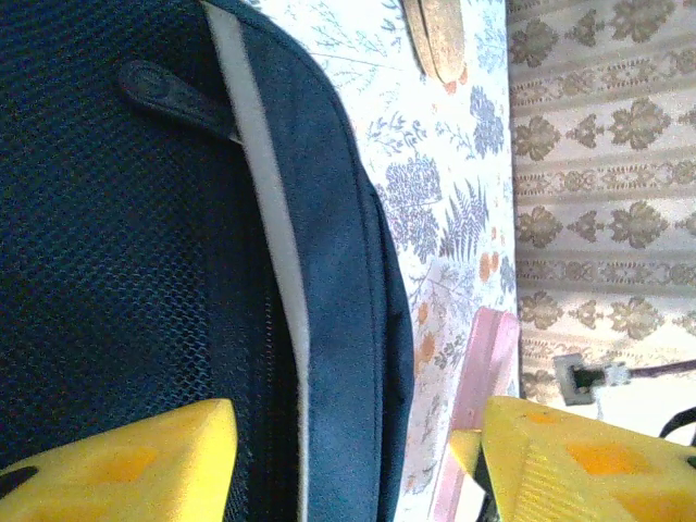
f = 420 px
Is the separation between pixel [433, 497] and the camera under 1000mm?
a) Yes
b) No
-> a
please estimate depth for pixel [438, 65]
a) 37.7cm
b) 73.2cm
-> a
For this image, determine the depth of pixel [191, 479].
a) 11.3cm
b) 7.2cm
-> b
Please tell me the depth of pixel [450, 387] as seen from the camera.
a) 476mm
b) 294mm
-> a
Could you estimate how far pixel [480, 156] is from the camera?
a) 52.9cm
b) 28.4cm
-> a
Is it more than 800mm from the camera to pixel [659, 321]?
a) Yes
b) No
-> b
